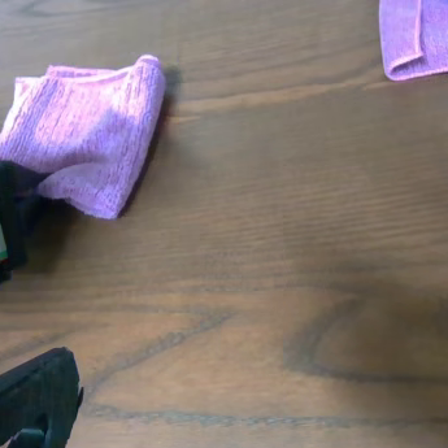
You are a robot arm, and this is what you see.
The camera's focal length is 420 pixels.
For alignment with the purple cloth near x=443, y=37, what lateral step should the arm take (centimeters)? Reply in plain English.
13.5 centimeters to the right to line up with the purple cloth near x=443, y=37.
Please report the distance between the lens and the purple cloth near x=443, y=37. Measure in centimeters. Reply in plain English.
Looks like 34.9 centimeters.
Where is the purple cloth near x=443, y=37 vertically relative to where my hand is pointing, in the wrist camera image (centimeters)? Reply in plain English.
7.4 centimeters up relative to the gripper axis.
